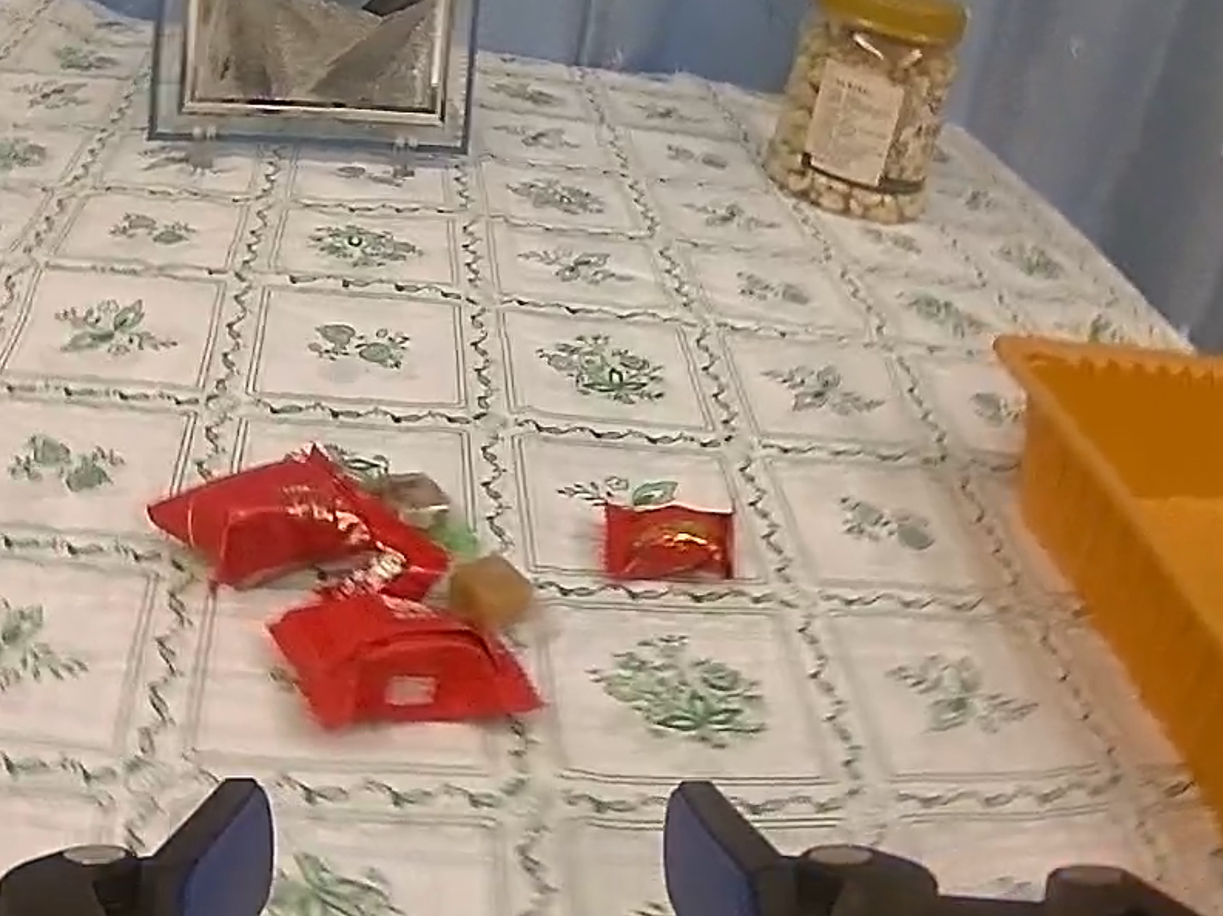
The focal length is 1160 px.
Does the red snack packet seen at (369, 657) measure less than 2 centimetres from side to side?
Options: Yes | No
No
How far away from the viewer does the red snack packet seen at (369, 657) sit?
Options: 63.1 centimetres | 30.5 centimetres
30.5 centimetres
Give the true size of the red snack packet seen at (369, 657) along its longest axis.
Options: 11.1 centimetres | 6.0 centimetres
6.0 centimetres
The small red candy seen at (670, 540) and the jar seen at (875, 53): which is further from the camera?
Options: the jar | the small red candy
the jar
